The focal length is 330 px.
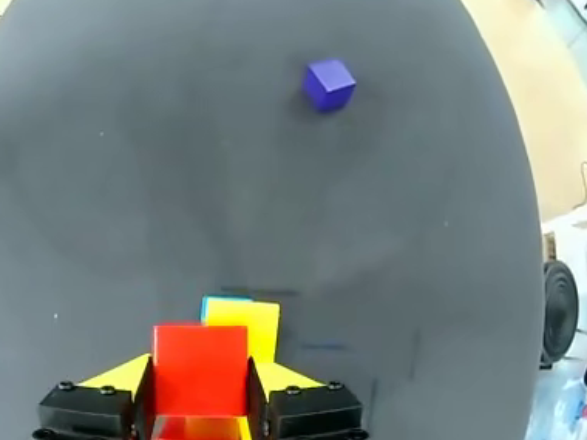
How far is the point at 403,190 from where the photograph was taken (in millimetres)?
261

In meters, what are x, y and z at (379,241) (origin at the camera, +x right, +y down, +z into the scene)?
(0.066, 0.016, 0.245)

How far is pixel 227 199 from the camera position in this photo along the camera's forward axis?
0.761 feet

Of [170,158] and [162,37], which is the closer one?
[170,158]

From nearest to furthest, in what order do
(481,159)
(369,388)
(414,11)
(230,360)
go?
1. (230,360)
2. (369,388)
3. (481,159)
4. (414,11)

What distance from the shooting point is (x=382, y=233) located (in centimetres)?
24.7

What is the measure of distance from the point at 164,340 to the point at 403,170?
9.25 inches

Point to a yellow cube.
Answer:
[244, 321]

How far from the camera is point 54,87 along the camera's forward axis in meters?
0.232

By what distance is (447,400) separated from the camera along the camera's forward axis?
223 mm

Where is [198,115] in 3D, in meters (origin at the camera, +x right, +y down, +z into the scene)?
(-0.073, -0.086, 0.247)

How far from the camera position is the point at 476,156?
0.290 metres

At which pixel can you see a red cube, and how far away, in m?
(200,368), 0.093 m

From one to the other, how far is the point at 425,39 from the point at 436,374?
1.147 ft

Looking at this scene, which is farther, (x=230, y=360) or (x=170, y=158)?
(x=170, y=158)

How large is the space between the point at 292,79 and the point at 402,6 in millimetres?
223

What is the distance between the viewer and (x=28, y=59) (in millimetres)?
236

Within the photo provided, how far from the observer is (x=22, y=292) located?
18.2 cm

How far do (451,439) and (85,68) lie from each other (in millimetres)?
479
